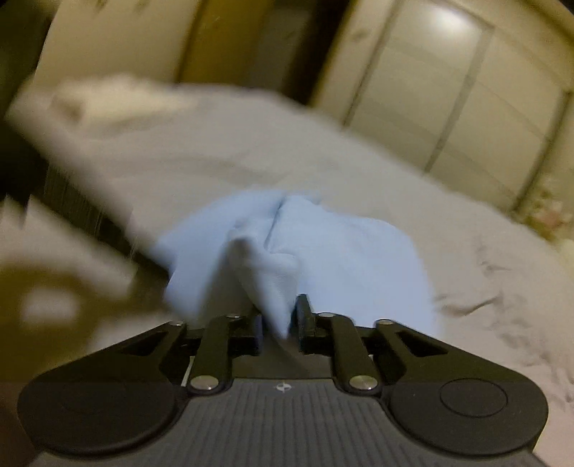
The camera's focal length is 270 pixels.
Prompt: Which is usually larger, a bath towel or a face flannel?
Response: A bath towel

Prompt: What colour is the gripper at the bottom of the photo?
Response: The gripper is black.

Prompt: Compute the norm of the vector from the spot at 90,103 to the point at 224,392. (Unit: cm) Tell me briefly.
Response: My estimate is 55.1 centimetres.

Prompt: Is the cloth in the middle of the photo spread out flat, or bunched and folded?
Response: Bunched and folded

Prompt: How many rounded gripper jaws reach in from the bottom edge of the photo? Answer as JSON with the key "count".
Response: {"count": 2}

